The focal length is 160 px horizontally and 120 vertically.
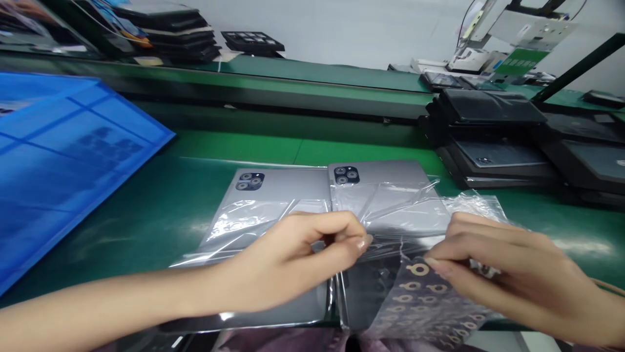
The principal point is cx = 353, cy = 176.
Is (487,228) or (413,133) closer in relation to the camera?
(487,228)

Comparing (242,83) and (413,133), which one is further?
(242,83)

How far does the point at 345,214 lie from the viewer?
0.365 ft

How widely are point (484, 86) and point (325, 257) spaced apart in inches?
45.64

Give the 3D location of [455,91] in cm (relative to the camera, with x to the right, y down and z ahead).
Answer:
(29.5, -32.4, 44.7)

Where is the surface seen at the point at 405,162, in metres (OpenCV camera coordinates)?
(0.094, -0.032, 0.281)

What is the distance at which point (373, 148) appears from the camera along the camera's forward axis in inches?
18.86

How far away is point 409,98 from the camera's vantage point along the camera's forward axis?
27.31 inches

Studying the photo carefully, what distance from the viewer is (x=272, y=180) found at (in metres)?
0.271

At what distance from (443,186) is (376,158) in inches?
8.10

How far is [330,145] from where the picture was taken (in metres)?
0.466

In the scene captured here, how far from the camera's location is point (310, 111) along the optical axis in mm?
568

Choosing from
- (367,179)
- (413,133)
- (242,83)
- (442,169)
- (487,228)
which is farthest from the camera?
(242,83)

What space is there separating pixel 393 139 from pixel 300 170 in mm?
361

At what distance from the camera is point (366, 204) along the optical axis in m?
0.226

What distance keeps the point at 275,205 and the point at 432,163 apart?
0.432 metres

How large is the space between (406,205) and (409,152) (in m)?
0.310

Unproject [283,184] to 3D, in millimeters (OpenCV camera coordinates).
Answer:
(-121, 20, 268)

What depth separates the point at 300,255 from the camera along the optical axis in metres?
0.097

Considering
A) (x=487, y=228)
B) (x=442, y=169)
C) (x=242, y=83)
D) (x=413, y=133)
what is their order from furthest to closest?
(x=242, y=83), (x=413, y=133), (x=442, y=169), (x=487, y=228)

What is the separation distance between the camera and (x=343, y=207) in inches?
8.74

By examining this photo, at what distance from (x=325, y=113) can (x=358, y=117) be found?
4.79 inches
